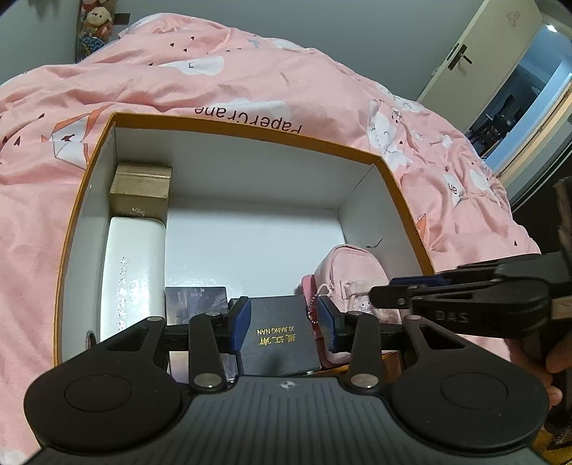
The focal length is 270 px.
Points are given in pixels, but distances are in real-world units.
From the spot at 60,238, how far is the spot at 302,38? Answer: It's about 189.9 centimeters.
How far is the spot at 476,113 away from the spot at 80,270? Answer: Around 269.9 centimeters.
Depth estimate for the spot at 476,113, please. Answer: It's about 175.8 centimeters away.
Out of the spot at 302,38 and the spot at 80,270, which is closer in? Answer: That's the spot at 80,270.
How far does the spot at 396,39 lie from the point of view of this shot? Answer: I'd estimate 141.3 centimeters.
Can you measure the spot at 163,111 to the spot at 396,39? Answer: approx 191.6 centimeters
